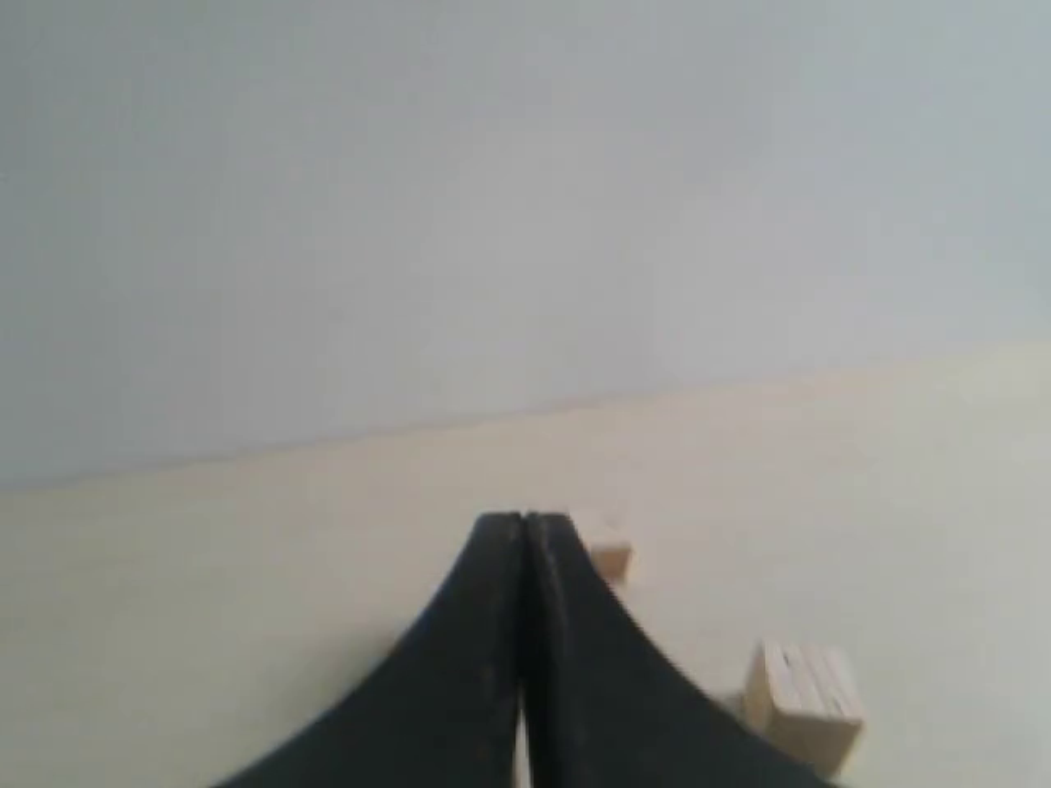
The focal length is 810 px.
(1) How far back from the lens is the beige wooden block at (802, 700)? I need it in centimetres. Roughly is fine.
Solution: 44
